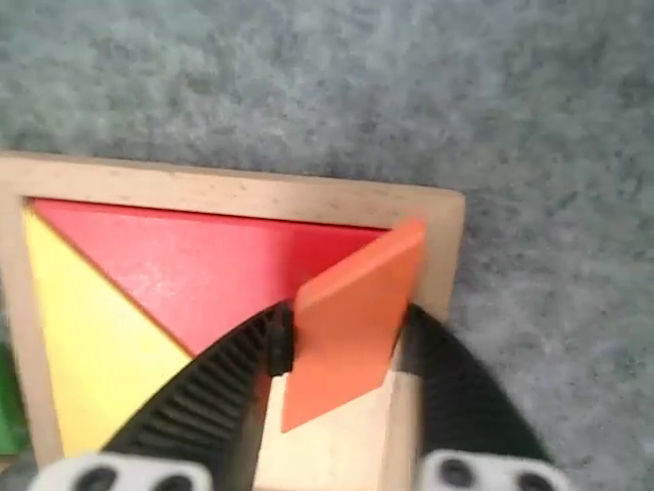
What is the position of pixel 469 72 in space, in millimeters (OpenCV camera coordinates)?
(32, -42, 111)

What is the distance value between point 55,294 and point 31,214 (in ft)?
0.08

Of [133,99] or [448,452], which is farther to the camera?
[133,99]

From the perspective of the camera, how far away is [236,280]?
0.408 feet

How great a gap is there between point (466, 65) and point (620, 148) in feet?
0.14

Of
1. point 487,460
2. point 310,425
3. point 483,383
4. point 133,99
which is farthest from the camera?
point 310,425

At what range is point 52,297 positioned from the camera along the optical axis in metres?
0.13

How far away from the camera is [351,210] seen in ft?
0.38

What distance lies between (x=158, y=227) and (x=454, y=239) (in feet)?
0.25

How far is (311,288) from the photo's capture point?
0.12m

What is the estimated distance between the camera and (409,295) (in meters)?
0.12

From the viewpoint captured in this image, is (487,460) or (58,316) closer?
(487,460)

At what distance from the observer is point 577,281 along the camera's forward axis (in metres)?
0.13

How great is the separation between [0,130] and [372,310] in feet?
0.35

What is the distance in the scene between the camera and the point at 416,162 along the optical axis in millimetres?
119

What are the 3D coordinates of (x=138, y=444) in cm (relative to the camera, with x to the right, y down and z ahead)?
(-3.4, 3.4, 7.9)

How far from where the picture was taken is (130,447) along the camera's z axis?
0.08m

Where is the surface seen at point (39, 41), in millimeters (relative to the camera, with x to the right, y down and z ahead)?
(-73, -50, 112)

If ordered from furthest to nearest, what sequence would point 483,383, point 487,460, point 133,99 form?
1. point 133,99
2. point 483,383
3. point 487,460

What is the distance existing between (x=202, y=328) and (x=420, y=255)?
64mm

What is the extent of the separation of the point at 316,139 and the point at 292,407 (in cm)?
7.4

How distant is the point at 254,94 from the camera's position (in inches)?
4.51

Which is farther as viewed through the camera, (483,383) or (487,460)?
(483,383)
